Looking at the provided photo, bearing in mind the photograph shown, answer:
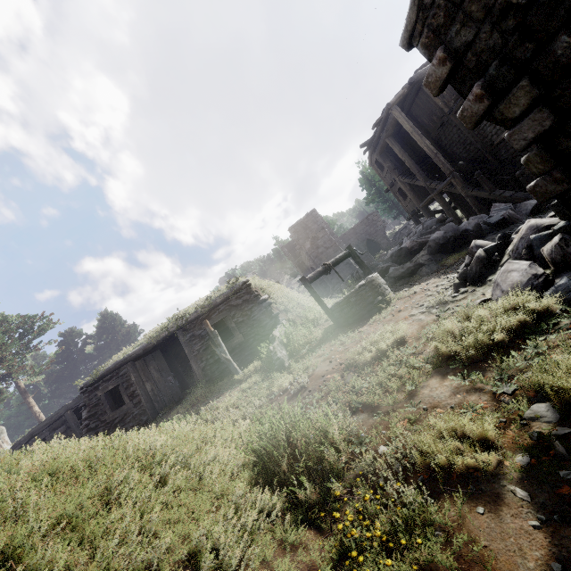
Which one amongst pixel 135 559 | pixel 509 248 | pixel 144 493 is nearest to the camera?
pixel 135 559

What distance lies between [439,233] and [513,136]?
18.5 ft

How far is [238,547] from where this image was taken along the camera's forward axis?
2.29 metres

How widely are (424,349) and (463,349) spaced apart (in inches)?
33.1

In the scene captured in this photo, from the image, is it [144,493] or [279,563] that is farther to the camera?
[144,493]

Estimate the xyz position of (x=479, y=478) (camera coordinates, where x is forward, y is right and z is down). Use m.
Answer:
(2.34, 1.59, 1.59)

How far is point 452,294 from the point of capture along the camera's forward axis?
6.10m

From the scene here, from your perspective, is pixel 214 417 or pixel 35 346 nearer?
pixel 214 417

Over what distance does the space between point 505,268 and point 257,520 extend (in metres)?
5.17

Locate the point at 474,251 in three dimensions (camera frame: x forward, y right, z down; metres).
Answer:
(6.75, 4.46, -0.81)

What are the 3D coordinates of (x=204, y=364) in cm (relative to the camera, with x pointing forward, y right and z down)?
(1116, -316, 309)

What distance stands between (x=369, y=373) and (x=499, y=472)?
2.55 m

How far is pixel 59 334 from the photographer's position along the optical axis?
42.6m

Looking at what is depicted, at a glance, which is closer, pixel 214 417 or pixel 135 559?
pixel 135 559

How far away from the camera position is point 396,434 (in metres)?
3.23

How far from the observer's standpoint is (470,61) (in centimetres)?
424

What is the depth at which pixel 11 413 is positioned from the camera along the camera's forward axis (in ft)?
118

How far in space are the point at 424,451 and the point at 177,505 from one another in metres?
2.35

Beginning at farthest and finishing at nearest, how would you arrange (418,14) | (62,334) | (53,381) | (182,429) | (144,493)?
(62,334), (53,381), (418,14), (182,429), (144,493)

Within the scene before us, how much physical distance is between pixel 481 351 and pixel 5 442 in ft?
69.7

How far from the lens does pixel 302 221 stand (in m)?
34.9

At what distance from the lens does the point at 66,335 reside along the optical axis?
42906 millimetres

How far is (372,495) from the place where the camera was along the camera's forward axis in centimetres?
267
